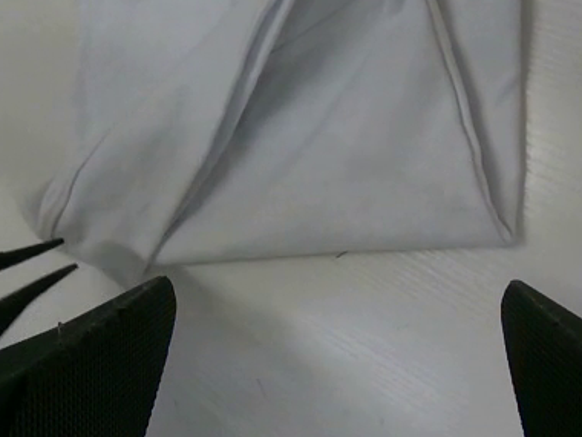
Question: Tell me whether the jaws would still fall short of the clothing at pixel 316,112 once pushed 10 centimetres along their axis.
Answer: Yes

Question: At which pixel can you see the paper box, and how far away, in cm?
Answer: No paper box in view

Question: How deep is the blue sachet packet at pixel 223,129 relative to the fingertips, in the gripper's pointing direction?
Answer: Not in frame

